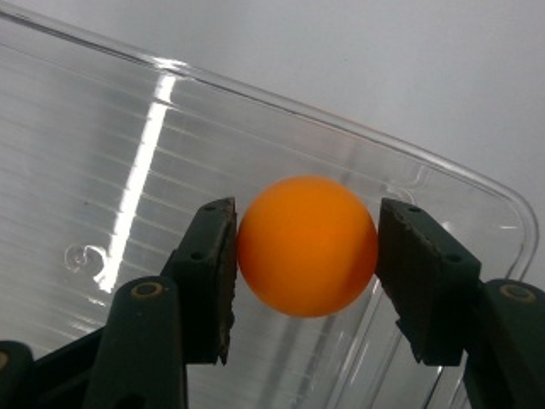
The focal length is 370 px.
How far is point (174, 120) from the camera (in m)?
0.159
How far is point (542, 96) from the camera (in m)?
0.152
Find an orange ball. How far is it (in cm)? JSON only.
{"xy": [298, 264], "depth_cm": 7.8}
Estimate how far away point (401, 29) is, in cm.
15.2
